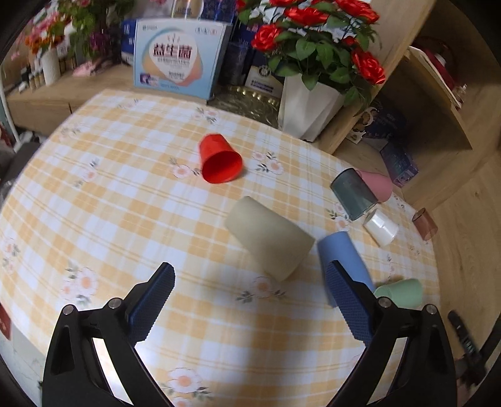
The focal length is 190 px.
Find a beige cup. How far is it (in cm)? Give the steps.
Position in the image: (279, 245)
Edge pixels: (232, 209), (299, 262)
Size in the image = sqrt((299 - 232)**2 + (262 - 209)**2) = 85 px
Actual size ~ 10.4 cm
Depth = focal length * actual size / size in the image = 190 * 10.4 / 85 = 23.2 cm
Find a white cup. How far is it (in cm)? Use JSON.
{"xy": [379, 226], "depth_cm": 32.5}
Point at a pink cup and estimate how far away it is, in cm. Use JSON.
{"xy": [379, 184], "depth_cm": 37.9}
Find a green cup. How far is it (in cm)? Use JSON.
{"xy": [402, 296], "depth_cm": 23.3}
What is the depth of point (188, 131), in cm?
35.8
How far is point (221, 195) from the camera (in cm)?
30.1
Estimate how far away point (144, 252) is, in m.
0.219
